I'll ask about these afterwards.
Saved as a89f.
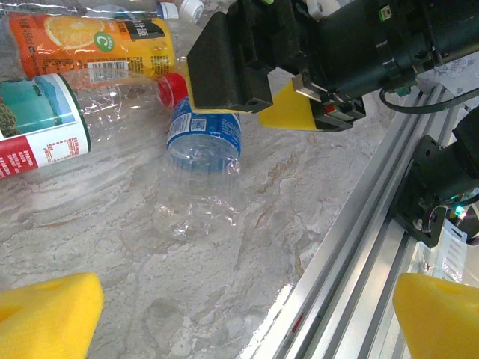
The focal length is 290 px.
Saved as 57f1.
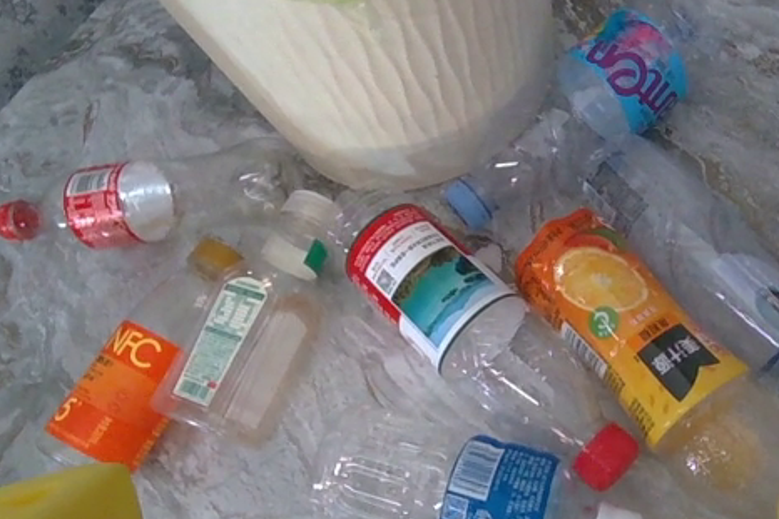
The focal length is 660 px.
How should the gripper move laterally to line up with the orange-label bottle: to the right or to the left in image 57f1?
right

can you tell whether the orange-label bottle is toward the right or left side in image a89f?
left

